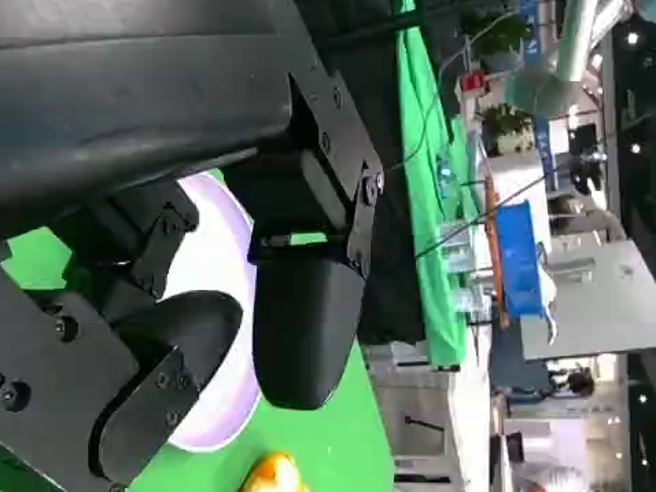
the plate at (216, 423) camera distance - 0.378m.
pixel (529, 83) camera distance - 1.652m.
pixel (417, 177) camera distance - 0.973m.
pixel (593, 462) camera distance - 3.496m.
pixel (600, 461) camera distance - 3.484m.
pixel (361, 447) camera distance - 0.696m.
